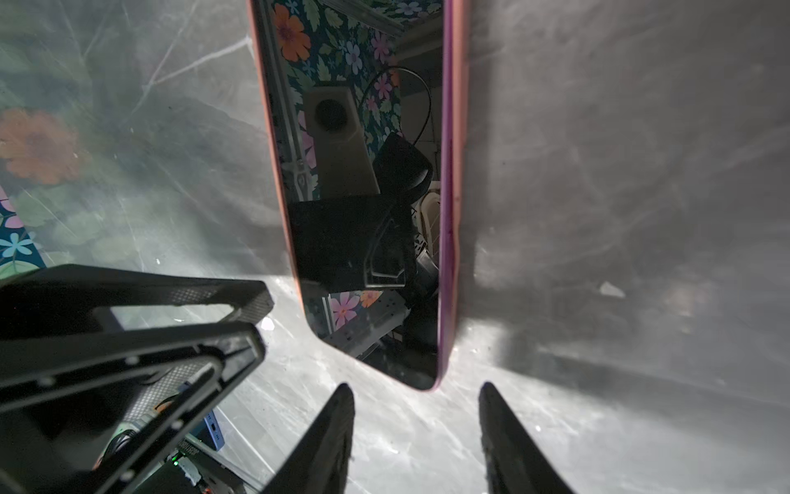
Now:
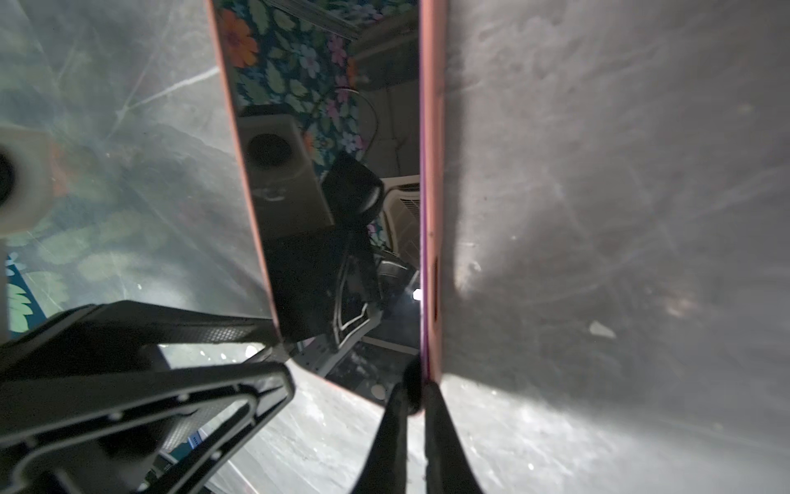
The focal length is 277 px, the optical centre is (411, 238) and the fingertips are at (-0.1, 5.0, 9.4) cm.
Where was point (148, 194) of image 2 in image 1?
[170, 169]
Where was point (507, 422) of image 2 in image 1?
[517, 385]
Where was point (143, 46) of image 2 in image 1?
[172, 20]
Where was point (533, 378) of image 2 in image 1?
[543, 340]
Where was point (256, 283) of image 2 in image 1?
[276, 255]
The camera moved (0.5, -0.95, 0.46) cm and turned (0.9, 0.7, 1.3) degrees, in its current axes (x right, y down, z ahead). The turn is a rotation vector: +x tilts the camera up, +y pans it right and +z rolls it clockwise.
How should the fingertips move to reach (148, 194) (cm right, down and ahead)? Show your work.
Same point in image 1: (170, 169)
Lens distortion: small
Without the rotation = (170, 169) rotated by (-0.9, -0.7, -1.3) degrees = (163, 178)
Disparity in y = 178 - 194 = -16 px
Pixels from centre = 178 - 238 = -60 px
Depth = (focal length · move down - pixels from centre · move ahead) / disparity = (277 · (-0.95) - (-60) · 0.46) / (-16) = (-263.15 - (-27.6)) / (-16) = -235.55 / (-16) = 14.7 cm
Right of the camera ≈ -14.1 cm
Down from the camera ≈ -2.2 cm
From the fingertips = (right, down, depth) - fingertips = (-14.1, -2.2, 14.7) - (-0.1, 5.0, 9.4) = (-14.0, -7.2, 5.3) cm
Between the fingers? no
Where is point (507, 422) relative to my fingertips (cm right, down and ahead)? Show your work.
Same point in image 1: (517, 385)
Lens distortion: small
Without the rotation = (517, 385) rotated by (-0.9, -0.7, -1.3) degrees = (517, 387)
Disparity in y = 387 - 422 = -35 px
Pixels from centre = 387 - 238 = 149 px
Depth = (focal length · move down - pixels from centre · move ahead) / disparity = (277 · (-0.95) - 149 · 0.46) / (-35) = (-263.15 - 68.54) / (-35) = -331.69 / (-35) = 9.5 cm
Right of the camera ≈ 3.3 cm
Down from the camera ≈ 5.9 cm
From the fingertips = (right, down, depth) - fingertips = (3.3, 5.9, 9.5) - (-0.1, 5.0, 9.4) = (3.4, 0.9, 0.1) cm
Between the fingers? maybe
